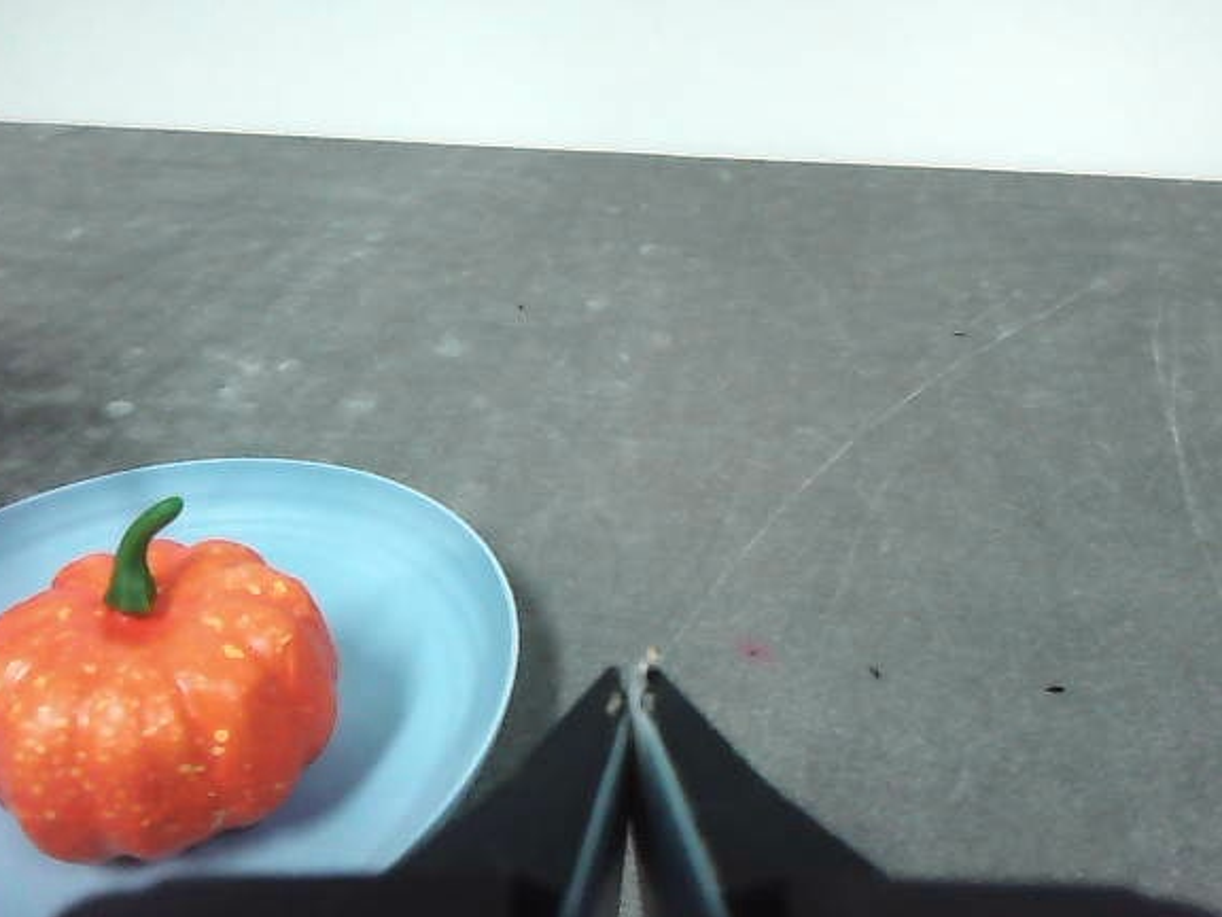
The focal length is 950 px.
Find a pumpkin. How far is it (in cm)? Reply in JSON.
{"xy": [149, 701], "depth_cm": 21.1}
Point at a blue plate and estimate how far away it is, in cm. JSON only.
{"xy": [438, 586], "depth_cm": 31.0}
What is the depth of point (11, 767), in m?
0.21
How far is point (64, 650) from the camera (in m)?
0.22
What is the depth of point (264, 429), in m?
0.41
